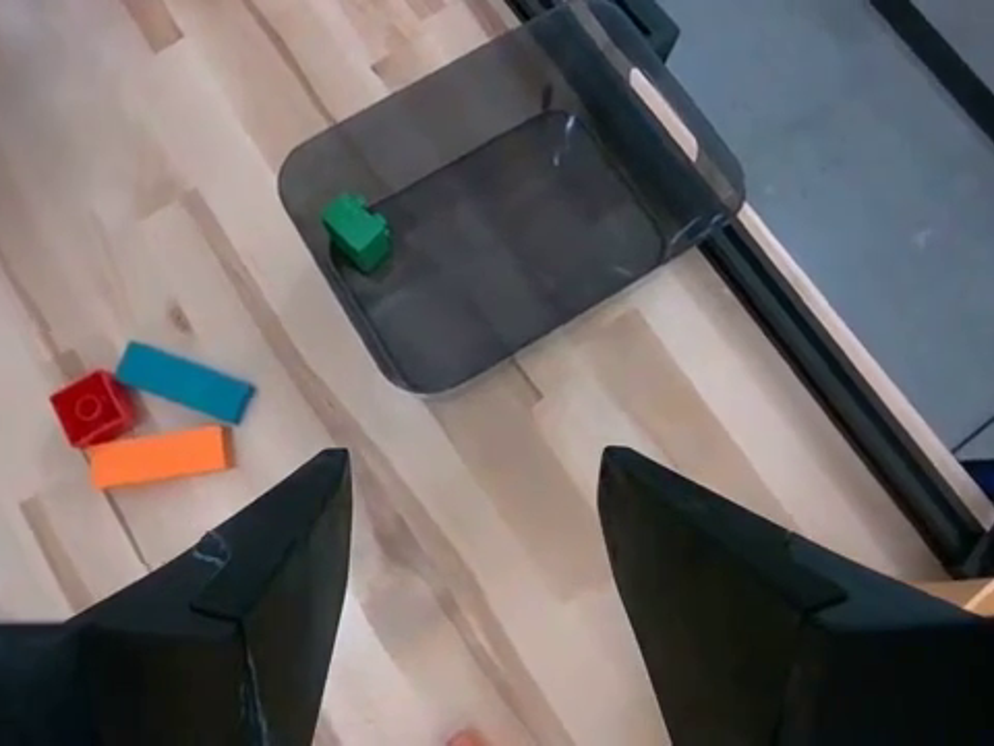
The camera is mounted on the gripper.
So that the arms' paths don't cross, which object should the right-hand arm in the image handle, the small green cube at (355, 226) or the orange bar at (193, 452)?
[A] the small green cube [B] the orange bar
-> A
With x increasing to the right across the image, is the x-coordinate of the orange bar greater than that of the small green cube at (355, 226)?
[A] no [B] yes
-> A
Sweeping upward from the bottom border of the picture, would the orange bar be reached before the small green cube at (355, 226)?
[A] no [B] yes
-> B
